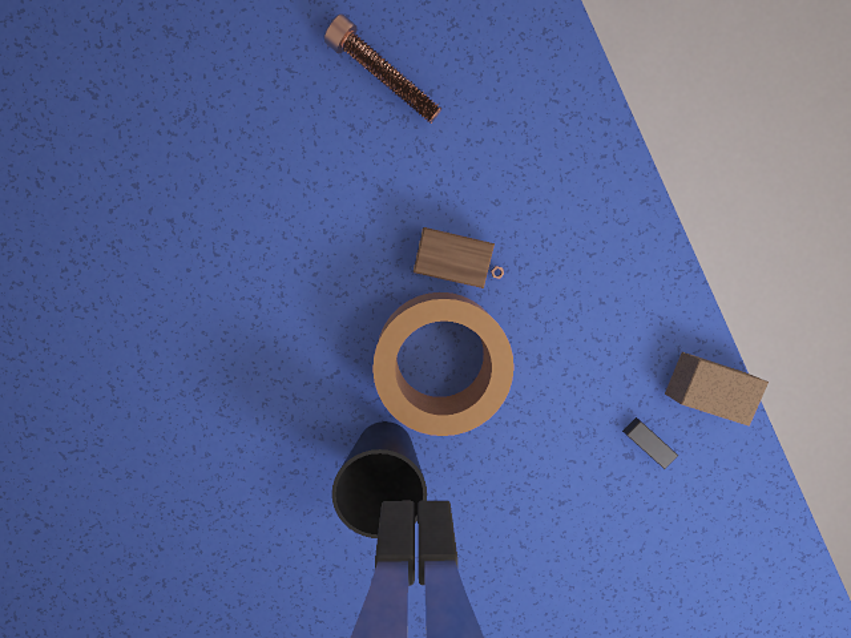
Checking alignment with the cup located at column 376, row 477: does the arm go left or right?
left
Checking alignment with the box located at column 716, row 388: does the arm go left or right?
right
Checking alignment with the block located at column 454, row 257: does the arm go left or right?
right
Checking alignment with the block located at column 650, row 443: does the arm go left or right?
right
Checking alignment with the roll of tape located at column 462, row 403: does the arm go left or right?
right
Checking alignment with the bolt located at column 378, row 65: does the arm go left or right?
left
